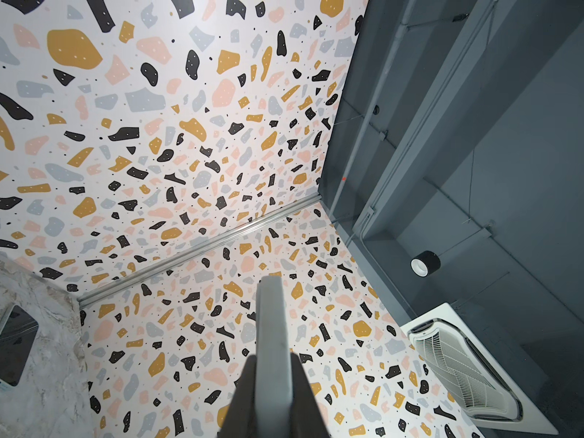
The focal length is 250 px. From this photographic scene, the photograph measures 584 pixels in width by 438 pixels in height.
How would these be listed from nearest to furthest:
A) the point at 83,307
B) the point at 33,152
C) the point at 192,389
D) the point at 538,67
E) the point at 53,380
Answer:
the point at 33,152
the point at 53,380
the point at 192,389
the point at 83,307
the point at 538,67

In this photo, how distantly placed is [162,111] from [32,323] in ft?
1.664

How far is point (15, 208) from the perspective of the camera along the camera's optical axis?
45.7 cm

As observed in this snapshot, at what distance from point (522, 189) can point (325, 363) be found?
7.513 ft

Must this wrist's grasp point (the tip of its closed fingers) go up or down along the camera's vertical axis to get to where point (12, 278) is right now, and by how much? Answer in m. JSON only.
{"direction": "down", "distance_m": 0.066}

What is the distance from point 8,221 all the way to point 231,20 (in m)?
0.595

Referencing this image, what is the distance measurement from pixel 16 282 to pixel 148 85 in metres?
0.501

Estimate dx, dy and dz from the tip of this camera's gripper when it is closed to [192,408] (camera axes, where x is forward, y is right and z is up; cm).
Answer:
(56.5, -27.6, -45.2)

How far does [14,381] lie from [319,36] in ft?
2.942

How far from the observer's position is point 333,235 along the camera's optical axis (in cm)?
104.6

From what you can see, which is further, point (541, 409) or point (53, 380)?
point (541, 409)

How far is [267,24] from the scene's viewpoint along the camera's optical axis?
20.23 inches

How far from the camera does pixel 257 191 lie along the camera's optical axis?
0.872 metres

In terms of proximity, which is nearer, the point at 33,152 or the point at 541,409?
the point at 33,152

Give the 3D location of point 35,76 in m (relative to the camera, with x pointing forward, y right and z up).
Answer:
(0.358, -0.401, 0.208)

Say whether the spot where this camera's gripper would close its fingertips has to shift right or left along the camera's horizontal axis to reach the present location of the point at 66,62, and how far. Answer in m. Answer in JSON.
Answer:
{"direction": "left", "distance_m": 0.349}

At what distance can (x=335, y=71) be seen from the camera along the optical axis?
0.705 metres

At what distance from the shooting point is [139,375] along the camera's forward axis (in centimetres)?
67.1

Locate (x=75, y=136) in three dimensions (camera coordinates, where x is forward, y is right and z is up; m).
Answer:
(0.440, -0.415, 0.148)

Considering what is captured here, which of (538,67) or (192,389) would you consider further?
(538,67)

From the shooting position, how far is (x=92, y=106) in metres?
0.426

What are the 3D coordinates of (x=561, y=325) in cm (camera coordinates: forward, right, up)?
(221.8, 221.8, -82.8)

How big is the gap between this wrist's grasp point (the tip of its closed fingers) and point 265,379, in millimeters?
21

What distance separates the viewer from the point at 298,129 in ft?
2.538

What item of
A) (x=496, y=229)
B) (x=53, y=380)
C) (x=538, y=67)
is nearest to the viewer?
(x=53, y=380)

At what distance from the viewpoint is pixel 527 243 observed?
2247 mm

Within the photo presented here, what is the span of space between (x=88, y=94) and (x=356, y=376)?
0.962m
